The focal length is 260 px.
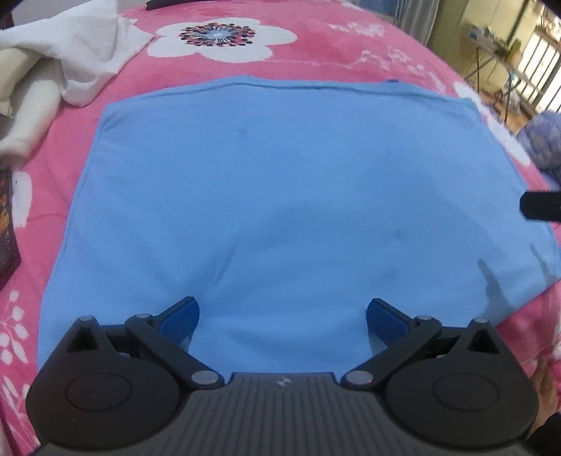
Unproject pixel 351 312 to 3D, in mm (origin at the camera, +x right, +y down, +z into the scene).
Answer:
(41, 41, 146)

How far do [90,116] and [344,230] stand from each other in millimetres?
294

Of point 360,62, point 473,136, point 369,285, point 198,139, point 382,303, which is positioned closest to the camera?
point 382,303

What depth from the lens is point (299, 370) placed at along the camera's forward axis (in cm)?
13.0

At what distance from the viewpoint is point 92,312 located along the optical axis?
126 mm

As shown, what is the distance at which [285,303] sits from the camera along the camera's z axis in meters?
0.145

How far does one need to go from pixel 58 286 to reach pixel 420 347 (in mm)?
203

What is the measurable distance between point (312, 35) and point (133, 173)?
0.387 meters

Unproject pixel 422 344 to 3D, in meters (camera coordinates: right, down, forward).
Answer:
(0.046, 0.034, 0.073)

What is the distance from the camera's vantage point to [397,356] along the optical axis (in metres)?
0.069

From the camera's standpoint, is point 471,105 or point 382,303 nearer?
point 382,303

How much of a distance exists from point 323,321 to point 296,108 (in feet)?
0.616

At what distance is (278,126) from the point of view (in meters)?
0.208

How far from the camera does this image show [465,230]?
180mm

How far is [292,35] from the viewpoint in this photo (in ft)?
1.107

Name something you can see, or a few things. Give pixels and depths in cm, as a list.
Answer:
- bed [316,49]: 31.5 cm

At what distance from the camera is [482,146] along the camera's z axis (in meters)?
0.234
